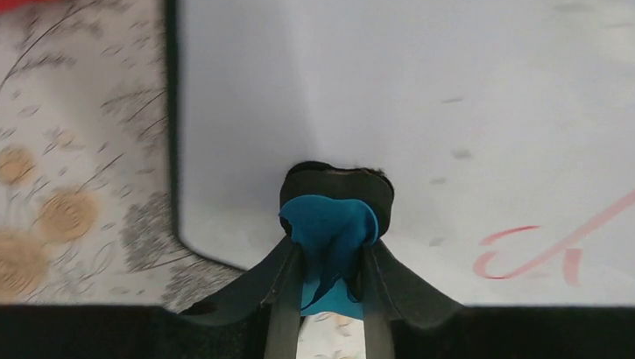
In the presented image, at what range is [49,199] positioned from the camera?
0.707 ft

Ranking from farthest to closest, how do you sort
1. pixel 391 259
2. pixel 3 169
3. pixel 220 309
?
pixel 3 169 > pixel 391 259 > pixel 220 309

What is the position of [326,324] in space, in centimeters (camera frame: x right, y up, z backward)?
(0.6, -8.8, -22.7)

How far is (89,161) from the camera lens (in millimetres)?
219

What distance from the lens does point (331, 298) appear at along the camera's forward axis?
0.128 metres

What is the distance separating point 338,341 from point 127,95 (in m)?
0.191

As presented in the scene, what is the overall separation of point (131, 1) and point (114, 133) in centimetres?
7.9

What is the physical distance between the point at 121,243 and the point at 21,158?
0.071 m

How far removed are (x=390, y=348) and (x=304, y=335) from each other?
0.179m

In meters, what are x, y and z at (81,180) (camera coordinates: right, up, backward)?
(-0.132, -0.001, -0.218)

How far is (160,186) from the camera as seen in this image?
22.3 cm

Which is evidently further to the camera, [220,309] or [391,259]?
[391,259]

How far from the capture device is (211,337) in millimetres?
44

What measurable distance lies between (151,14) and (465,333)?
0.249 metres

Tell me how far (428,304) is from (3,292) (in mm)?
237

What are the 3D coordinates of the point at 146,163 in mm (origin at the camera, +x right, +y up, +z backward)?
(-98, 9, -223)

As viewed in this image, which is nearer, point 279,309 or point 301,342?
point 279,309

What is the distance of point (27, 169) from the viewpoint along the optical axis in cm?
21.5

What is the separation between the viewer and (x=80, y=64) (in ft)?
0.727

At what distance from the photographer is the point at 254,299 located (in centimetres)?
8.1

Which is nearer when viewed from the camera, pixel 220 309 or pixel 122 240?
pixel 220 309

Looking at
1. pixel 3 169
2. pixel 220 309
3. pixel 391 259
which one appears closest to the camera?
pixel 220 309

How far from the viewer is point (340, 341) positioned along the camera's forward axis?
0.748 feet
